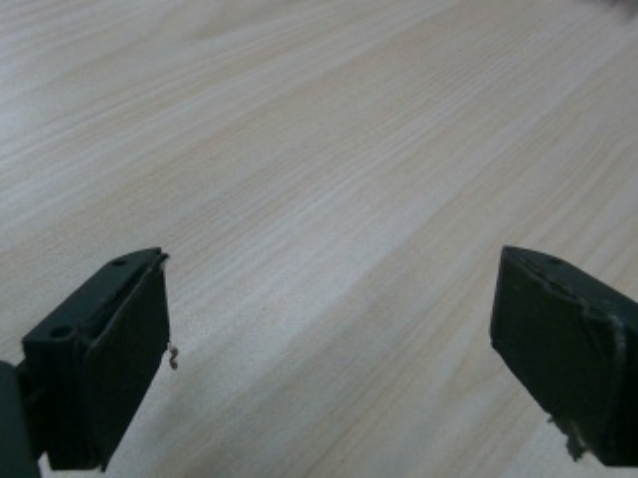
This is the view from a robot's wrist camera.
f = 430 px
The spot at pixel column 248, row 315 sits 12.9 centimeters from the camera.
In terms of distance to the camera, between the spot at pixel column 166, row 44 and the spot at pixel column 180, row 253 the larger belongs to the spot at pixel column 166, row 44.
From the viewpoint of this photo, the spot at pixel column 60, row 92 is 16.4 centimeters away.
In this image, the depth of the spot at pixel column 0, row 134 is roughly 14.8 centimeters.
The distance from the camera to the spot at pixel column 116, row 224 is 13.7 centimeters.
